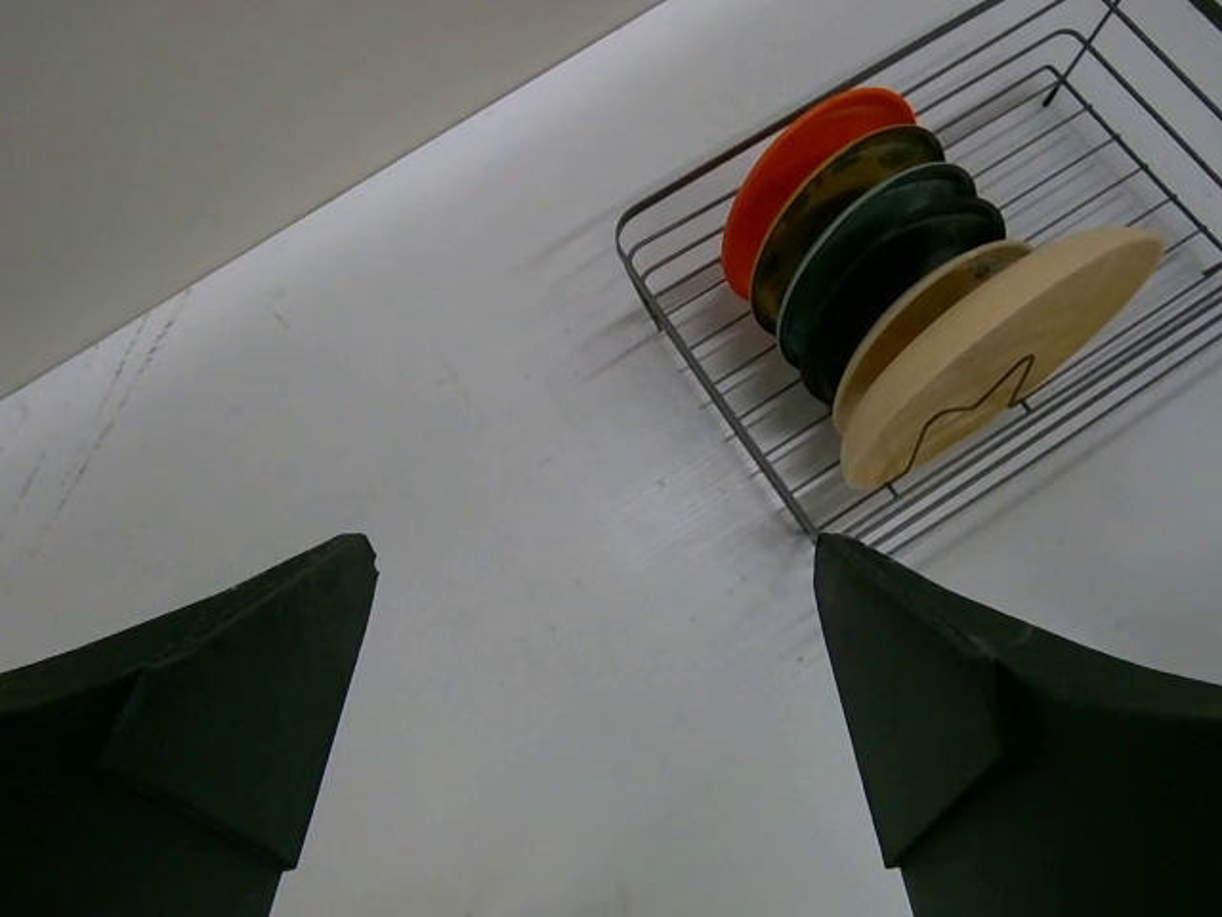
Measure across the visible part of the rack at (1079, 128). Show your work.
True span ≈ 33.6 cm
Edge pixels: (854, 74), (1076, 453)
Span in pixels = √((1076 − 854)² + (453 − 74)²) = 439 px
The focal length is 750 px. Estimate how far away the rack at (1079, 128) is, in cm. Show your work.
Distance from the camera = focal length × true span ÷ span in pixels = 750 × 33.6 ÷ 439 = 57.4 cm
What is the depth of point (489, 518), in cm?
51.4
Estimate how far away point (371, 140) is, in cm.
55.1
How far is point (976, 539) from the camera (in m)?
0.50
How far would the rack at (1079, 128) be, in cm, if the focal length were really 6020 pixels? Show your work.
Distance from the camera = focal length × true span ÷ span in pixels = 6020 × 33.6 ÷ 439 = 460.8 cm
